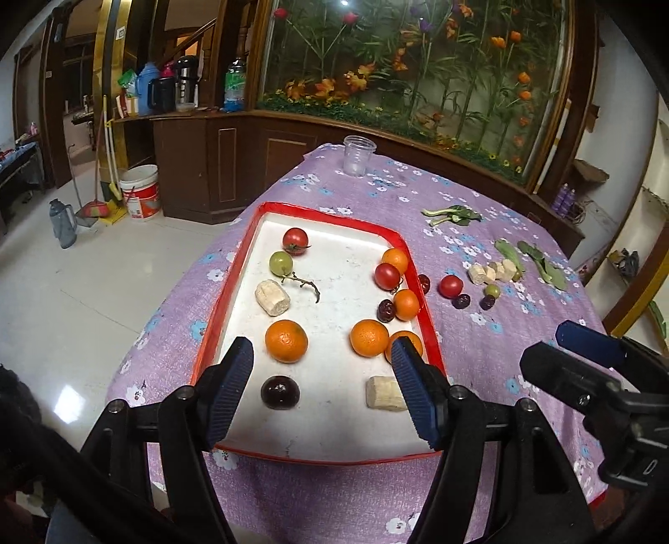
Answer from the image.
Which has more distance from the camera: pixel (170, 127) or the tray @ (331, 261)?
pixel (170, 127)
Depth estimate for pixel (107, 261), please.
approx. 1199 mm
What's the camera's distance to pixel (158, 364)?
approx. 181 mm
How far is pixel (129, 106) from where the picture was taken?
approx. 1076 mm
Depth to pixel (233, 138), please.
approx. 1295 mm
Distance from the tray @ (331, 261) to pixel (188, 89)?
approx. 1714 mm
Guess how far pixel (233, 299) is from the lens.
approx. 240 mm
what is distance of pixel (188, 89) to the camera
approx. 1190 mm
